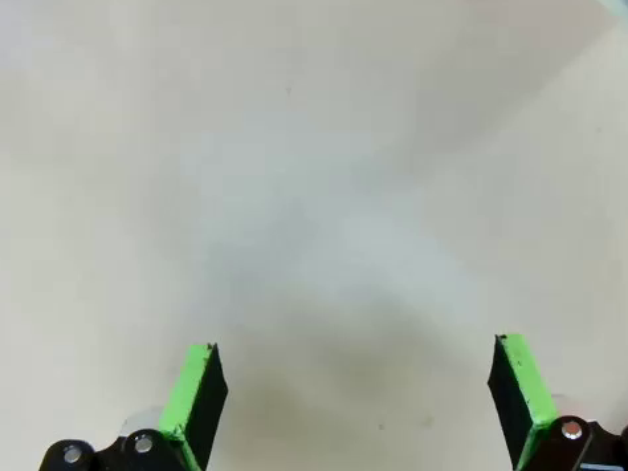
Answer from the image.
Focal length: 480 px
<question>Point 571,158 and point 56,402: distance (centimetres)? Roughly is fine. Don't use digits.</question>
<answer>thirty-four centimetres</answer>
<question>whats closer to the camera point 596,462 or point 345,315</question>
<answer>point 596,462</answer>
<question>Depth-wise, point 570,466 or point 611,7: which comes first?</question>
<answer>point 570,466</answer>
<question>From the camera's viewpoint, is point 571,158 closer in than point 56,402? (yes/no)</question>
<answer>no</answer>
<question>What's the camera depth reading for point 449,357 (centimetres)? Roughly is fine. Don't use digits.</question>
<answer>twenty-five centimetres</answer>
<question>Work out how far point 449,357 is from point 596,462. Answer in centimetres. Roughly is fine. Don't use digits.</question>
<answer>seventeen centimetres</answer>
